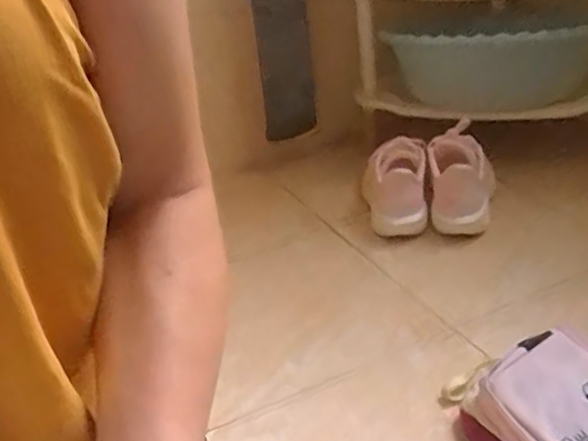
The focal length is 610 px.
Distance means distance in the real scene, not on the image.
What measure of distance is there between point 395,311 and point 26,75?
1.981 ft

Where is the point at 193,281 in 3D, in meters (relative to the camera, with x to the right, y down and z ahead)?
(-0.053, 0.032, 0.322)

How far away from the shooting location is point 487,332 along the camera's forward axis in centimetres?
68.6

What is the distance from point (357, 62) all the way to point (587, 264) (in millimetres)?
510

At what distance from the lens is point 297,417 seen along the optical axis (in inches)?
23.63

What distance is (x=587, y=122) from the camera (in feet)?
3.44

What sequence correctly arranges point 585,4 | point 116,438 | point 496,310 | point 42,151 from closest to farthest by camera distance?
point 42,151 < point 116,438 < point 496,310 < point 585,4

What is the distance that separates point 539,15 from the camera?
989 mm

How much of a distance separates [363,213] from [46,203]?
0.79 m

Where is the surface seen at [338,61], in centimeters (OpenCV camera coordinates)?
(7.8, -28.3, 109.4)

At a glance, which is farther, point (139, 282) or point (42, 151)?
point (139, 282)

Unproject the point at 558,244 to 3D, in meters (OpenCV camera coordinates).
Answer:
(0.384, 0.035, 0.889)

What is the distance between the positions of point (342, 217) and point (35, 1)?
83.7cm

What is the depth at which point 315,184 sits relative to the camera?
1094 mm

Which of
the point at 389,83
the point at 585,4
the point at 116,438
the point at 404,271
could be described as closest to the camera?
the point at 116,438

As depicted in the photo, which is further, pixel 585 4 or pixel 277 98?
pixel 277 98

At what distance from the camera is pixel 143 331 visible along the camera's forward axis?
31.3cm

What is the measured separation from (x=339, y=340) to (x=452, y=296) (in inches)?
6.22

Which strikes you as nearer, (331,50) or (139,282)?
(139,282)

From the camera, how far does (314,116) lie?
44.61 inches

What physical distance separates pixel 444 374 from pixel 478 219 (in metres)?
0.29

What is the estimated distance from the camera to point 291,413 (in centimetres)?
60.5

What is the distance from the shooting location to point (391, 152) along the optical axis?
926 mm
